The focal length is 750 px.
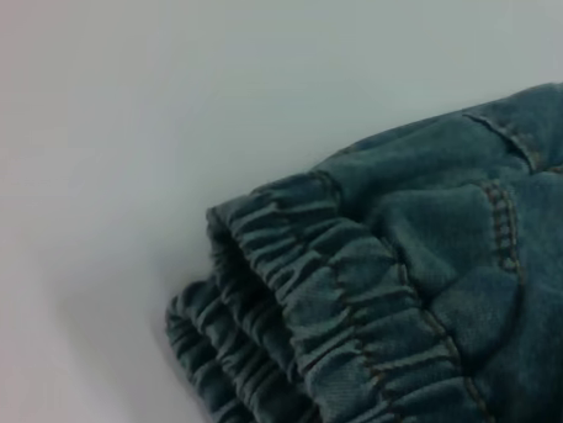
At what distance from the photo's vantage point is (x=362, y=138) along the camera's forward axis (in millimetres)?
289

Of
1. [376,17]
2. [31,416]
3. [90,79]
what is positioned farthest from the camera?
[376,17]

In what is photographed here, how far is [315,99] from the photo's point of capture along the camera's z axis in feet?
1.005

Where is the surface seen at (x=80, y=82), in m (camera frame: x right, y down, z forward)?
(-0.075, -0.049, 0.284)

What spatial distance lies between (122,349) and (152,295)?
0.020 metres

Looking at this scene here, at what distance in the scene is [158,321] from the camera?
0.227 meters

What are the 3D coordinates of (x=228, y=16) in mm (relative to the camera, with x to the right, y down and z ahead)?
(-23, -85, 329)

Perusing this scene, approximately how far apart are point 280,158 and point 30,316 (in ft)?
0.351

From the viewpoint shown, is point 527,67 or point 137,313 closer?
point 137,313

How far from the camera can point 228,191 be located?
26.5cm

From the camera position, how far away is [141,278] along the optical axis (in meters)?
0.235

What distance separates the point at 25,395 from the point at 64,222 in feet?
0.194

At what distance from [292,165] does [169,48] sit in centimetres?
7.5

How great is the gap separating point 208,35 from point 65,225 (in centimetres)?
11.6

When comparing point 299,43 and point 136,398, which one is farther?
point 299,43

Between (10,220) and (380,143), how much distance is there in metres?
0.130

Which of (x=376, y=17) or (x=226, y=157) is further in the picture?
(x=376, y=17)

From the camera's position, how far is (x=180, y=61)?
30.3 centimetres

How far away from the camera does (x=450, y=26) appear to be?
0.361 meters

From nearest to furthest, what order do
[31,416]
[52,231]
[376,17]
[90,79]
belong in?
1. [31,416]
2. [52,231]
3. [90,79]
4. [376,17]

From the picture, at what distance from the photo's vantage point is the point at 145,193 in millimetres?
257

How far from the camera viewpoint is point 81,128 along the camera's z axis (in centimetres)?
26.9

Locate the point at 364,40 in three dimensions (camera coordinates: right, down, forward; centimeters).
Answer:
(3.7, -7.8, 33.9)
